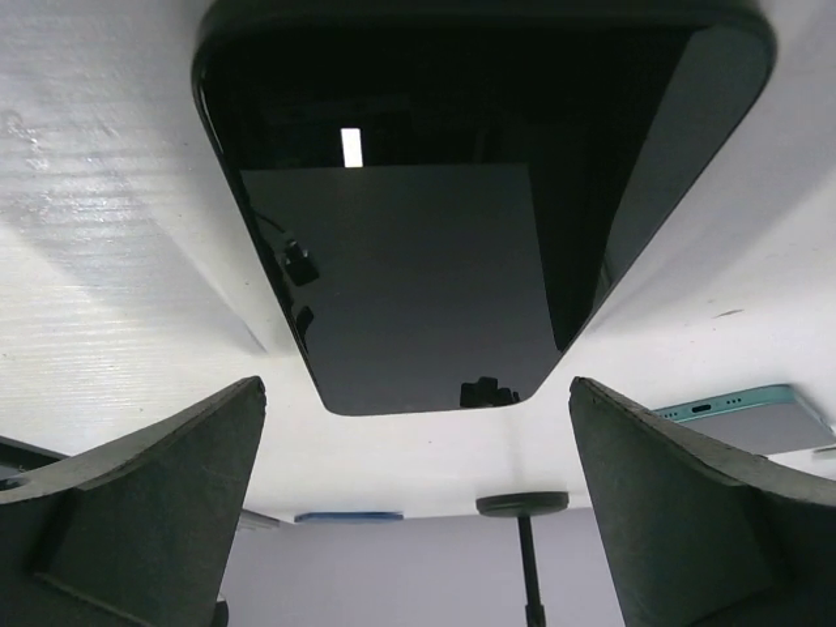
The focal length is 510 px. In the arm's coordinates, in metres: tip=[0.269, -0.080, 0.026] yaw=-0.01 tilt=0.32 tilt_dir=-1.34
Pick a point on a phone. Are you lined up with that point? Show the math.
Phone: at (764, 421)
Where the gripper would land: (414, 365)
Gap right in the picture ≈ 0.164 m
Gap up in the picture ≈ -0.096 m
Picture right, in the arm's axes = (cos(yaw), sin(yaw)) = (cos(-0.01), sin(-0.01)) = (1.000, -0.010)
Picture up, in the arm's axes = (-sin(yaw), cos(yaw)) = (0.010, 1.000)
Move = gap right × picture right + gap up × picture up = 0.164 × (1.000, -0.010) + (-0.096) × (0.010, 1.000) = (0.163, -0.098) m
Target = tip + move = (0.269, -0.080) + (0.163, -0.098) = (0.432, -0.178) m
Length of the move = √(0.163² + (-0.098)²) = 0.190 m
Lined up (within 0.02 m)? 0.190 ≥ 0.02, so no
